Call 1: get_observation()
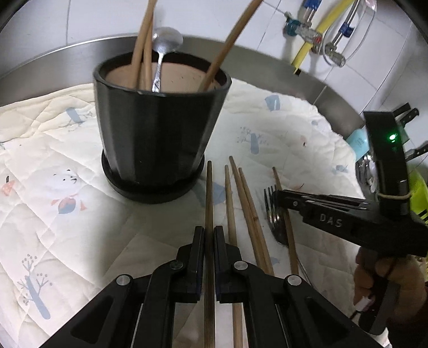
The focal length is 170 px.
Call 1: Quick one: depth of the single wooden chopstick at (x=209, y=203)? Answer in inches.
approx. 6.6 in
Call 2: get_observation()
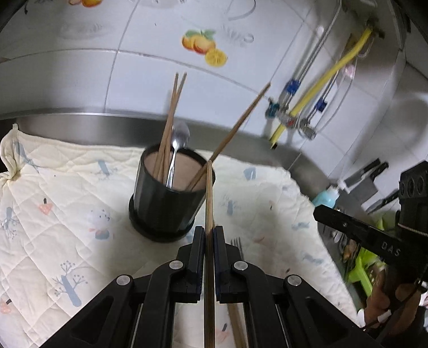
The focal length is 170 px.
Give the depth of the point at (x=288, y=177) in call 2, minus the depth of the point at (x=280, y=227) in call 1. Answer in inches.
15.5 in
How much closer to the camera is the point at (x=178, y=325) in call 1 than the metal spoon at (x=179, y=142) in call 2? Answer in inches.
6.4 in
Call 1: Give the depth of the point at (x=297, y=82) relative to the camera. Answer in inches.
approx. 14.5 in
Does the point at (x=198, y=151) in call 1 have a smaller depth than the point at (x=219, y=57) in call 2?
yes
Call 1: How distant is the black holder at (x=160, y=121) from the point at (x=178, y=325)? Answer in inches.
approx. 5.9 in
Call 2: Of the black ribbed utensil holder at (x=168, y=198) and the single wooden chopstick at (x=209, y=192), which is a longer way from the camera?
the black ribbed utensil holder
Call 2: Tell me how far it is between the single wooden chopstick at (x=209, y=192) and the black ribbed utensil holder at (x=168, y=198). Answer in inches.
approx. 2.5 in
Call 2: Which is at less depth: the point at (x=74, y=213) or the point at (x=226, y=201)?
the point at (x=74, y=213)
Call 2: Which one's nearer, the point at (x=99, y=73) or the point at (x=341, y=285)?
the point at (x=99, y=73)
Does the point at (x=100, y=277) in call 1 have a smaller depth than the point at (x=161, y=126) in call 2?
yes
